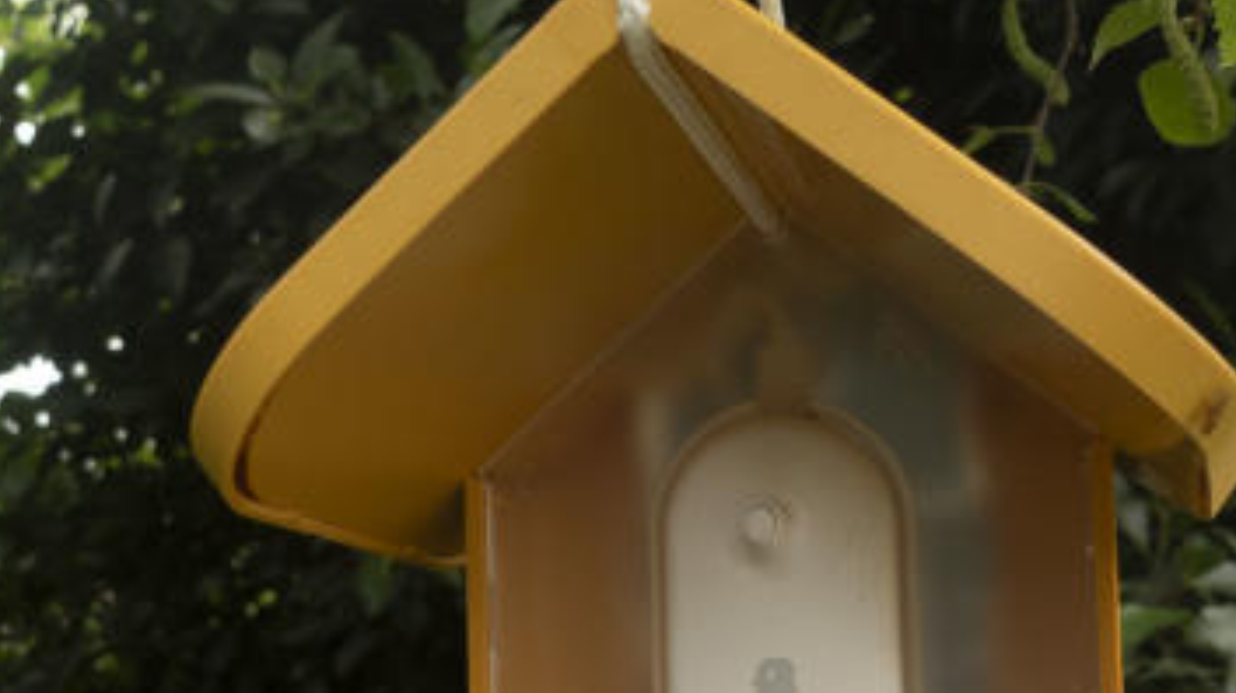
**The yellow plastic housing at column 621, row 232 is how far from the camera? No need to be exact. Reply in plain English.**
Around 46 cm.

**depth of the spot at column 747, row 323
No need to be exact. Reply in plain English.**
It's about 48 cm away.

**What's the camera depth reading for the spot at column 737, row 393? No need to be exact. Reply in plain English.**
Somewhere near 48 cm.

**Estimate the camera's range to the spot at column 912, row 421. No need to be exact. Reply in plain English.**
Somewhere near 47 cm.

